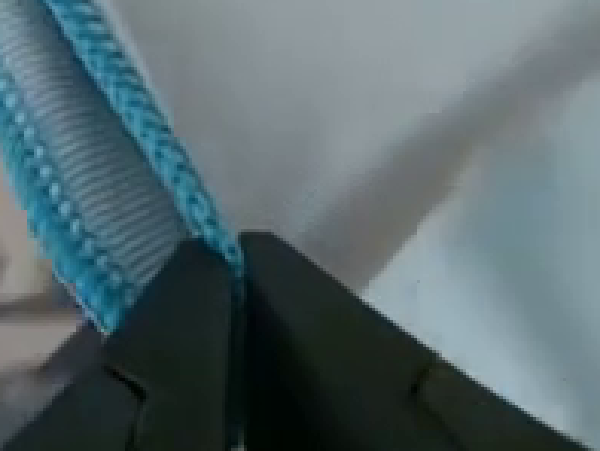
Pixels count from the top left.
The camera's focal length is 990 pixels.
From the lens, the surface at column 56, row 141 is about 0.11 m away.
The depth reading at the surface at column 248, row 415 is 0.09 m.
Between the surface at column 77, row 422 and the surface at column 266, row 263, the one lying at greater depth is the surface at column 266, row 263.
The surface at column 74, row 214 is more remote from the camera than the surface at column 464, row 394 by 0.03 m.
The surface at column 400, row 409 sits 0.07 m from the camera.
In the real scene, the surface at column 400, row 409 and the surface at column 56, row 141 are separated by 0.06 m, point to point.
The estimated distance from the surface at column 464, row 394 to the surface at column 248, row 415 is 0.03 m.
